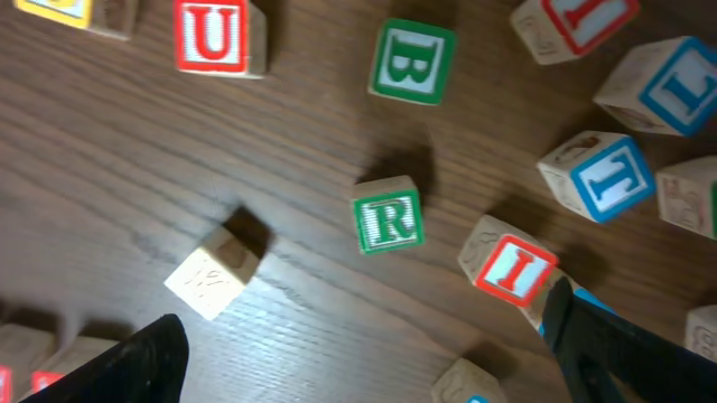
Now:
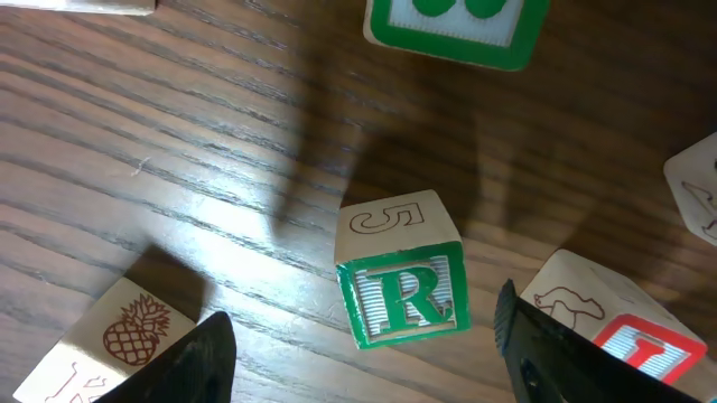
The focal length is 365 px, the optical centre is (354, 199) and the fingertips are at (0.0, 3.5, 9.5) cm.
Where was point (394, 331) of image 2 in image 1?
[383, 242]
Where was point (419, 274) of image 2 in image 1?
[396, 208]
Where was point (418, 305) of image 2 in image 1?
[395, 226]
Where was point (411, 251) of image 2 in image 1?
[391, 194]
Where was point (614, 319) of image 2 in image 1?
[502, 239]
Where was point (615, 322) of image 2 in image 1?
[503, 241]
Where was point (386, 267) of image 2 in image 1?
[378, 202]
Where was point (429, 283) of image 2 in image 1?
[401, 214]
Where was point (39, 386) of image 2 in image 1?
[182, 275]
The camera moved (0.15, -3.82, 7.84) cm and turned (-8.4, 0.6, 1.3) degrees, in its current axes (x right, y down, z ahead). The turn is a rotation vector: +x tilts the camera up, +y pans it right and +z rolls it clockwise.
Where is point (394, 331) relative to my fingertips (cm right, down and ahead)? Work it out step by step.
Same point in image 1: (383, 242)
Lens distortion: small
Without the rotation = (383, 242) rotated by (8.4, -0.6, -1.3) degrees = (379, 188)
Shift in y = 188 - 331 = -143 px
Pixels from centre = 188 - 199 = -11 px
Depth = (focal length · move down - pixels from centre · move ahead) / shift = (365 · (-3.82) - (-11) · 7.84) / (-143) = (-1394.3 - (-86.24)) / (-143) = -1308.06 / (-143) = 9.1 cm
Right of the camera = (x - centre x) · depth / focal length = (394 - 354) · 9.1 / 365 = 1.0 cm
Down from the camera = (y - centre y) · depth / focal length = (331 - 199) · 9.1 / 365 = 3.3 cm
From the fingertips = (right, down, depth) - fingertips = (1.0, 3.3, 9.1) - (0.0, 3.5, 9.5) = (1.0, -0.2, -0.4) cm
Between the fingers? yes
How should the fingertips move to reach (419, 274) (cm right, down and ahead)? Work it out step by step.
Same point in image 1: (396, 208)
Lens distortion: small
Without the rotation = (396, 208) rotated by (8.4, -0.6, -1.3) degrees = (392, 153)
Shift in y = 153 - 274 = -121 px
Pixels from centre = 153 - 199 = -46 px
Depth = (focal length · move down - pixels from centre · move ahead) / shift = (365 · (-3.82) - (-46) · 7.84) / (-121) = (-1394.3 - (-360.64)) / (-121) = -1033.66 / (-121) = 8.5 cm
Right of the camera = (x - centre x) · depth / focal length = (419 - 354) · 8.5 / 365 = 1.5 cm
Down from the camera = (y - centre y) · depth / focal length = (274 - 199) · 8.5 / 365 = 1.7 cm
From the fingertips = (right, down, depth) - fingertips = (1.5, 1.7, 8.5) - (0.0, 3.5, 9.5) = (1.5, -1.8, -1.0) cm
Between the fingers? no
